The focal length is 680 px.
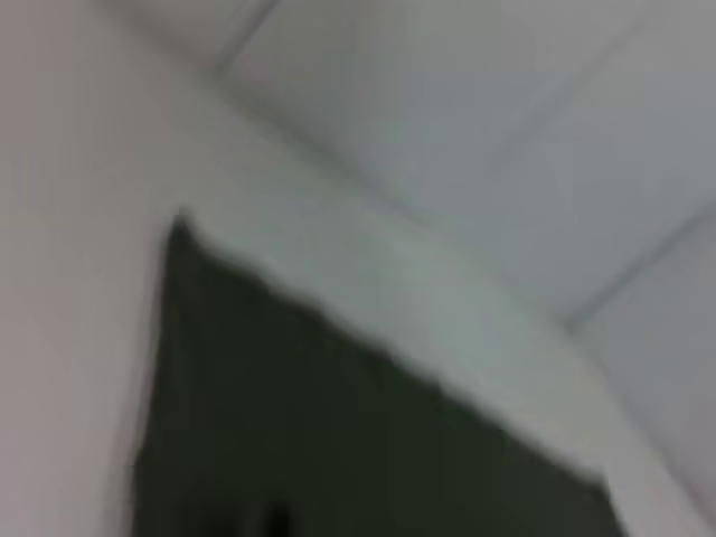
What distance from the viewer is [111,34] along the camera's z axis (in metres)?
0.812

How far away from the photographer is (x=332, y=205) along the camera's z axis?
0.953 metres

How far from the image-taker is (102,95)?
67.0cm

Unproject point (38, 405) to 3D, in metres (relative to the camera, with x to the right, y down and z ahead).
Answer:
(-0.135, 0.057, 0.298)

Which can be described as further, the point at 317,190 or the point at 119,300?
the point at 317,190

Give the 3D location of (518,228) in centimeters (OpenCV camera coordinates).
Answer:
(26.0, -6.8, 105.7)

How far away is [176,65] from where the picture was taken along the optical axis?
848mm

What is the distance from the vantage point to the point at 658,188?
1068 mm

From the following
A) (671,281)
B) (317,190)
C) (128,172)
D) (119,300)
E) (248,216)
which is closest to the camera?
(119,300)

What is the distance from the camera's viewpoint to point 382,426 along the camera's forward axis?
52.0 cm

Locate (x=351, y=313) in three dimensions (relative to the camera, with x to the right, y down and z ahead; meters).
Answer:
(0.001, 0.041, 0.673)

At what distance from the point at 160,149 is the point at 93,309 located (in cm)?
32.1

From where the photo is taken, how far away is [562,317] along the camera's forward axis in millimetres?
1168

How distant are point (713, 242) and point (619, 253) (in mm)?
161

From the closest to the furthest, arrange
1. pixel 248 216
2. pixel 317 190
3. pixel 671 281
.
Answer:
pixel 248 216, pixel 317 190, pixel 671 281

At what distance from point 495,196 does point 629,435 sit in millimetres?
439

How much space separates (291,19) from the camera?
843 millimetres

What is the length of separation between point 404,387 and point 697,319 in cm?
69.4

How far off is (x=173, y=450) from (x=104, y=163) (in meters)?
0.296

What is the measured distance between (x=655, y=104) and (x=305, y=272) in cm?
62.3

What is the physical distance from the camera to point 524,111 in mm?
957

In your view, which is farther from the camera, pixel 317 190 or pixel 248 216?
pixel 317 190

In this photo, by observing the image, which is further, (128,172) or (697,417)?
(697,417)
